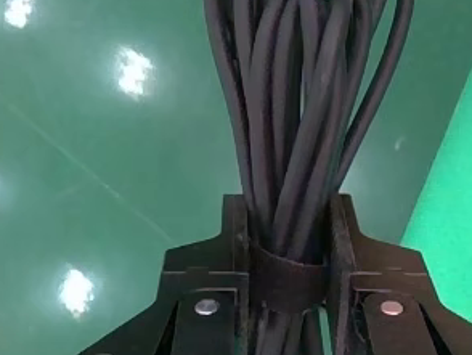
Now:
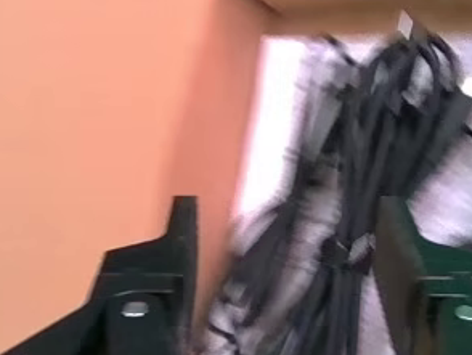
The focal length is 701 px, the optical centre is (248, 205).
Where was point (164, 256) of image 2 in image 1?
on the gripper
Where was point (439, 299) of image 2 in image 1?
on the gripper
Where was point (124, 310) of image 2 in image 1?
on the gripper
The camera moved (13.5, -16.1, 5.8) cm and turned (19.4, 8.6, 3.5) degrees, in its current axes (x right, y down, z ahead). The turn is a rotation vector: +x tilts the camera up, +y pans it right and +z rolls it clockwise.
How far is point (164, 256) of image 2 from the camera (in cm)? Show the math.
Match in image 1: it moves with the camera, so can't triangulate
Estimated depth ≈ 13.9 cm
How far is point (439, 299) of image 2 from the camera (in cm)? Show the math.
Match in image 1: it moves with the camera, so can't triangulate
Estimated depth ≈ 12.4 cm
